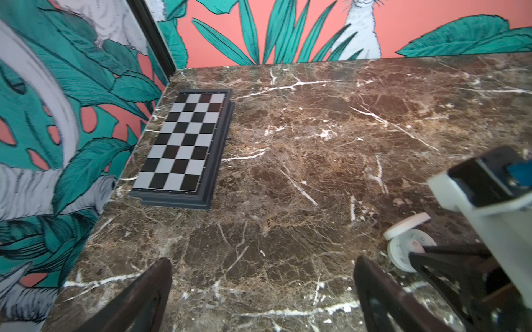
Query: Judging by depth from the camera, is the folded chessboard at (184, 144) farther or closer than the case at (403, 252)?
Result: farther
Query: Could you check if the case at (403, 252) is to the left or right of the folded chessboard at (184, 144) in this image?
Result: right
Query: The folded chessboard at (184, 144) remains still. In the picture, must the case at (403, 252) travel down or up to get to it?
Result: up
